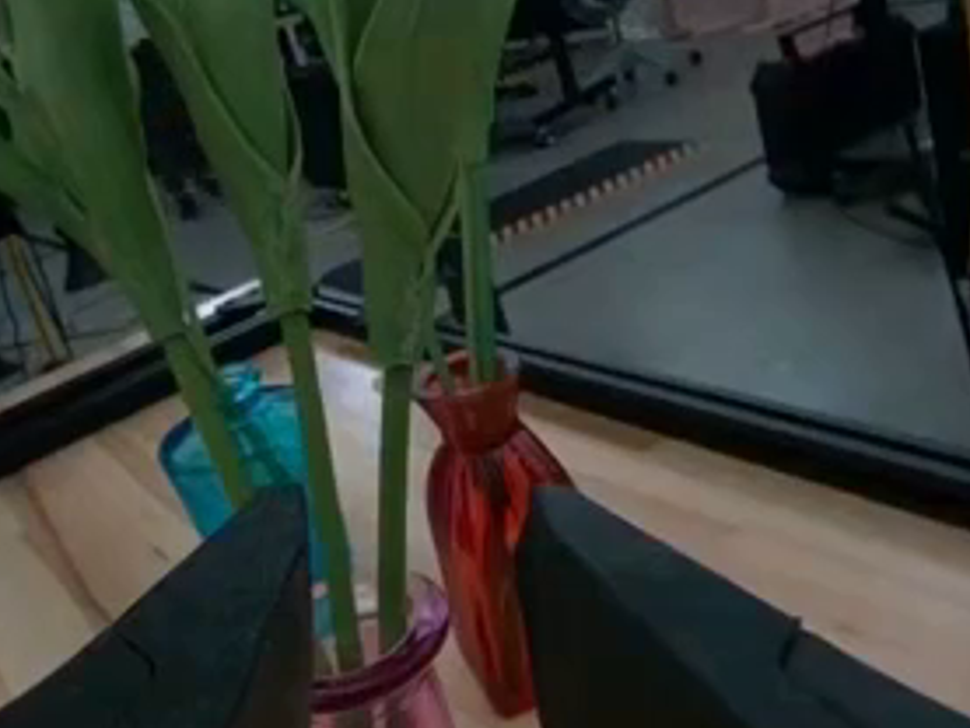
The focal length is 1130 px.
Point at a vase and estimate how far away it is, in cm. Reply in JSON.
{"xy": [492, 460], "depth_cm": 35.5}
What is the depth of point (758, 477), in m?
0.449
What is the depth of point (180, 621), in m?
0.074
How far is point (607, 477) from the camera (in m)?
0.485
